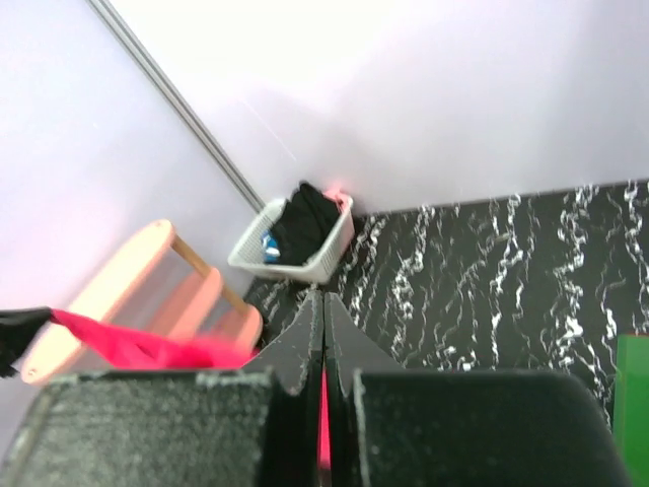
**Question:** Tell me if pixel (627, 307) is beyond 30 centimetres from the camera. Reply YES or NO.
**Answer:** YES

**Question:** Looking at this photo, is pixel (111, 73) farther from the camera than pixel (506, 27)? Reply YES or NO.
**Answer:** YES

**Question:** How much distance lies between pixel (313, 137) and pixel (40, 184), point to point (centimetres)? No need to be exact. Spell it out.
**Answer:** Sixty-one centimetres

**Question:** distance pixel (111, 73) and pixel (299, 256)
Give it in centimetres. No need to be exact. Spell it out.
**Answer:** Sixty-three centimetres

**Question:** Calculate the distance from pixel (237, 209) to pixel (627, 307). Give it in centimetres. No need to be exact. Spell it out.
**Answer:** Ninety-nine centimetres

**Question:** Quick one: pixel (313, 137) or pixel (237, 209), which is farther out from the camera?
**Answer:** Pixel (237, 209)

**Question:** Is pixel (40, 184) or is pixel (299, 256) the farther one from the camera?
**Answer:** Pixel (299, 256)

